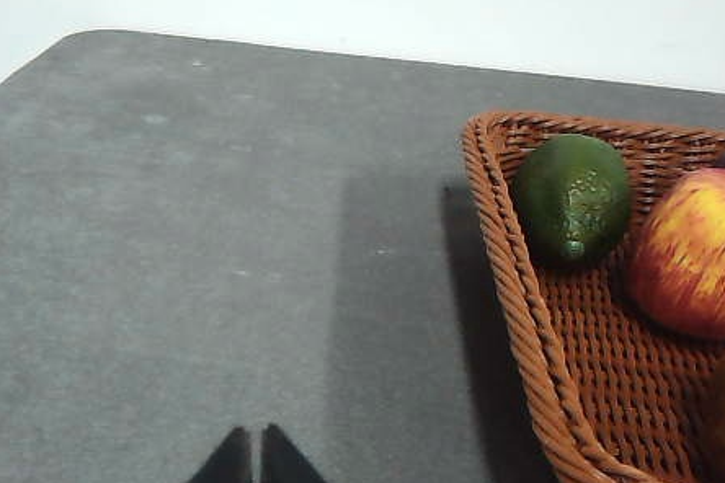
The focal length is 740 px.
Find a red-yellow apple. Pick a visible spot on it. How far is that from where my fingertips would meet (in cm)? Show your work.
Where the fingertips would meet: pixel (263, 448), depth ≈ 12.3 cm
Red-yellow apple: pixel (696, 273), depth ≈ 30.7 cm
Ahead = object depth - fingertip depth = 30.7 - 12.3 = 18.4 cm
Right of the fingertips ≈ 18.0 cm
Down from the fingertips ≈ -2.8 cm
Total distance = √(ahead² + right² + down²) = √(18.4² + 18.0² + (-2.8)²) = 25.9 cm
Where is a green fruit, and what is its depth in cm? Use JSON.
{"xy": [569, 188], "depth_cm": 35.7}
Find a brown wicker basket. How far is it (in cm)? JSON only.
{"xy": [613, 384], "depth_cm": 30.7}
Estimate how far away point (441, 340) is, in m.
0.339
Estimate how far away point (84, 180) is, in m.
0.447
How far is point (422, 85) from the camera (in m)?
0.642
